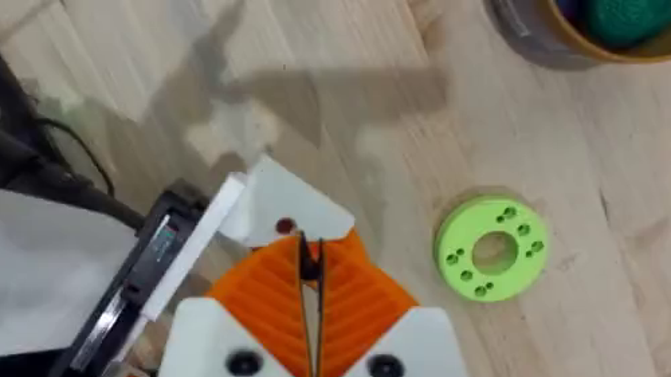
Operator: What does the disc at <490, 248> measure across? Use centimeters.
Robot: 8.5
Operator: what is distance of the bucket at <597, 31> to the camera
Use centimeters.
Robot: 31.6
